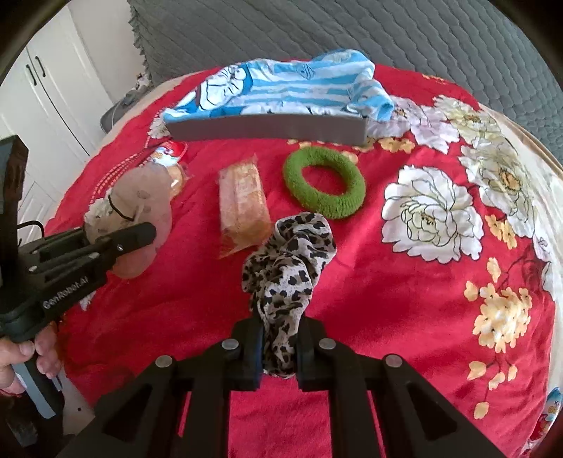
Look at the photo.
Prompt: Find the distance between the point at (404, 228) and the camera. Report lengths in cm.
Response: 15.3 cm

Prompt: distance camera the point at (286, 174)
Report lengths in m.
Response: 0.195 m

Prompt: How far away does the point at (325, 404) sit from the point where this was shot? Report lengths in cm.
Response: 10.8 cm

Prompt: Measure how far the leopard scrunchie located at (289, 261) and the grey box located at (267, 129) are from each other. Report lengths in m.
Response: 0.196 m

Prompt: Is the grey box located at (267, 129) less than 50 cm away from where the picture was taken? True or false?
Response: True

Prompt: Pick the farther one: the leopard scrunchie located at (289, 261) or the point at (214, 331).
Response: The point at (214, 331)

